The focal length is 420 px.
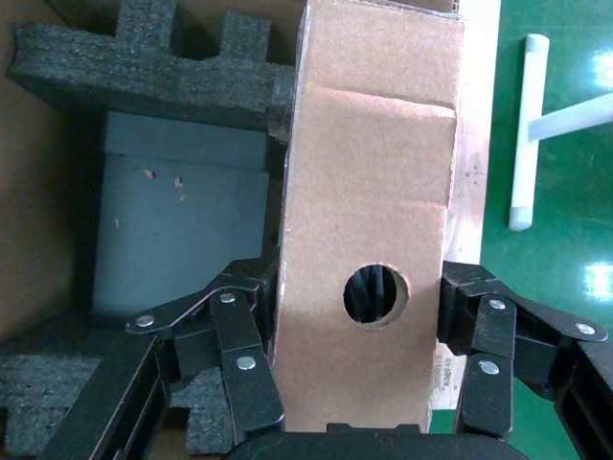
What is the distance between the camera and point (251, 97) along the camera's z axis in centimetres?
35.1

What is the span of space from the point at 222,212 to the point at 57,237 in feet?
0.520

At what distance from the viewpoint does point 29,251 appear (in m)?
0.382

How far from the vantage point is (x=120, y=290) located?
0.435m

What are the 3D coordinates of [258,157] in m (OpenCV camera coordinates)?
(-0.049, -0.074, 0.434)

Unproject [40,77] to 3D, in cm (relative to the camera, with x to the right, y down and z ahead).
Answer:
(-20.4, -11.7, 33.0)

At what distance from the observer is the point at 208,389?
36.0cm

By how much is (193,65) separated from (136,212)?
16.4 cm

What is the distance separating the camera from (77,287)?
0.446m

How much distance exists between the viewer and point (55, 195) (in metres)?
0.409

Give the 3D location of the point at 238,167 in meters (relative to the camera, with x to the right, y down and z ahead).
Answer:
(-0.069, -0.064, 0.432)

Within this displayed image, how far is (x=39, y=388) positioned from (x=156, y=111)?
0.249 meters

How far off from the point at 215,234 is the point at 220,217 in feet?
0.062

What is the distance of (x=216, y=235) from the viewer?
17.44 inches

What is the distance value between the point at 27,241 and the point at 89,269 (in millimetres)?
74

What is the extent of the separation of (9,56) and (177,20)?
0.432 feet

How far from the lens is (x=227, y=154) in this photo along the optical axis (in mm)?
427

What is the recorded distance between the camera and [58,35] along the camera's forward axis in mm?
332
